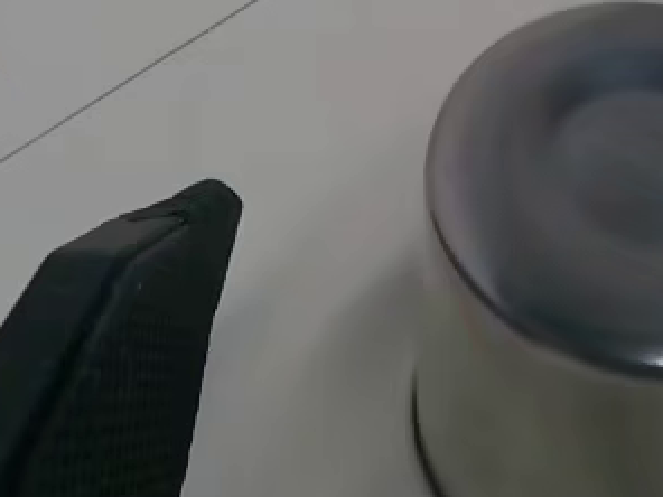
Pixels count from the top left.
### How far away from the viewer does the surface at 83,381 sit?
6.8 centimetres

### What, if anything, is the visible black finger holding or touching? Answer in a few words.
nothing

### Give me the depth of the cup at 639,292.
7.7 centimetres

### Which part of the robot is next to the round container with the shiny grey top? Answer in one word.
gripper

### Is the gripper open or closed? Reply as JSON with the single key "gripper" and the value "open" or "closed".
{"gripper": "open"}

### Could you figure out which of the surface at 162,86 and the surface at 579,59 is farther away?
the surface at 162,86

